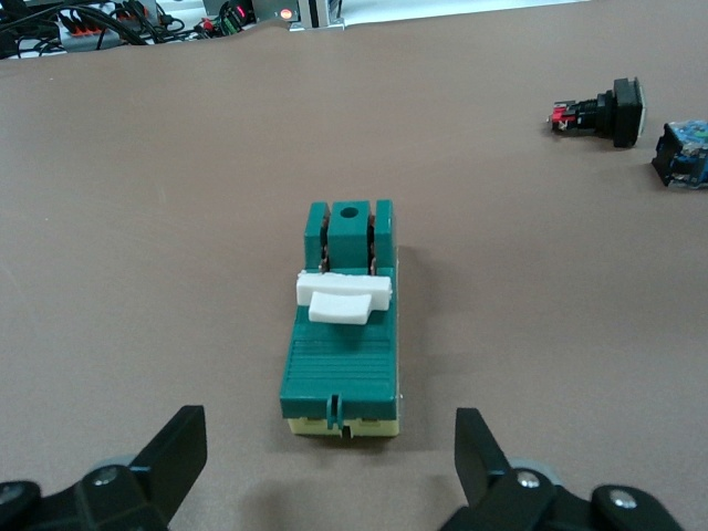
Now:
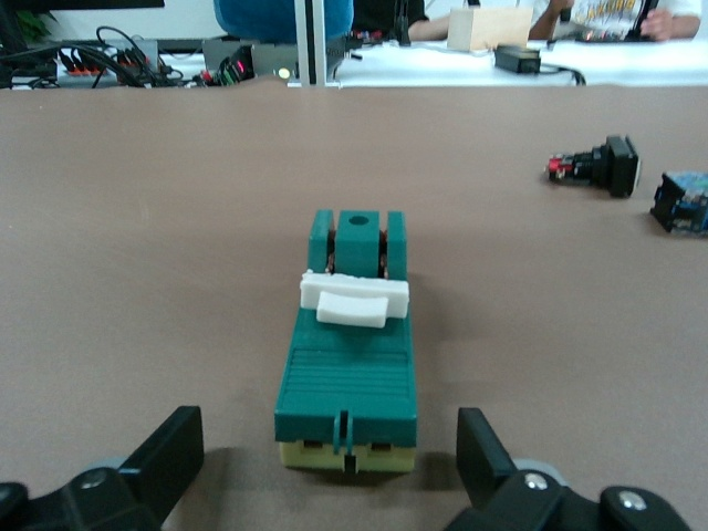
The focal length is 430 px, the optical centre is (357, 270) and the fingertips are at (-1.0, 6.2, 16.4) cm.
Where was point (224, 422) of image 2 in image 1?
[243, 397]
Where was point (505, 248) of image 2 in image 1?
[499, 213]
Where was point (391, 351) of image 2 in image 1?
[376, 339]
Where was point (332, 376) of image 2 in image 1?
[326, 364]
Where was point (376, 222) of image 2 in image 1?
[365, 213]
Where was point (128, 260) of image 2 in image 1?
[152, 247]
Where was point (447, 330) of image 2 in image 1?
[436, 303]
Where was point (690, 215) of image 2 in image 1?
[688, 168]
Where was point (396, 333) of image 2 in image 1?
[382, 321]
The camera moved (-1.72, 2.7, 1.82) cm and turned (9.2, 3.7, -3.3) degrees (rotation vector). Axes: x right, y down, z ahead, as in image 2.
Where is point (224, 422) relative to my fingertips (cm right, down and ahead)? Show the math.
In image 1: (243, 397)
Lens distortion: small
Corrected for the turn = (243, 397) rotated by (-9.2, -3.7, 3.3) degrees = (194, 472)
Disparity in y = 472 - 422 = 50 px
Pixels from centre = 472 - 270 = 202 px
Depth = (focal length * move down - pixels from centre * move ahead) / disparity = (430 * 2.7 - 202 * 1.82) / 50 = (1161 - 367.64) / 50 = 793.36 / 50 = 15.9 cm
Right of the camera = (x - centre x) * depth / focal length = (224 - 357) * 15.9 / 430 = -4.9 cm
Down from the camera = (y - centre y) * depth / focal length = (422 - 270) * 15.9 / 430 = 5.6 cm
From the fingertips = (right, down, depth) - fingertips = (-4.9, 5.6, 15.9) - (-1.0, 6.2, 16.4) = (-3.9, -0.6, -0.5) cm
Between the fingers? maybe
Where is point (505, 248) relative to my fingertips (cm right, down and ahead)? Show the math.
In image 1: (499, 213)
Lens distortion: small
Corrected for the turn = (499, 213) rotated by (-9.2, -3.7, 3.3) degrees = (469, 290)
Disparity in y = 290 - 248 = 42 px
Pixels from centre = 290 - 270 = 20 px
Depth = (focal length * move down - pixels from centre * move ahead) / disparity = (430 * 2.7 - 20 * 1.82) / 42 = (1161 - 36.4) / 42 = 1124.6 / 42 = 26.8 cm
Right of the camera = (x - centre x) * depth / focal length = (505 - 357) * 26.8 / 430 = 9.2 cm
Down from the camera = (y - centre y) * depth / focal length = (248 - 270) * 26.8 / 430 = -1.4 cm
From the fingertips = (right, down, depth) - fingertips = (9.2, -1.4, 26.8) - (-1.0, 6.2, 16.4) = (10.2, -7.6, 10.4) cm
Between the fingers? no
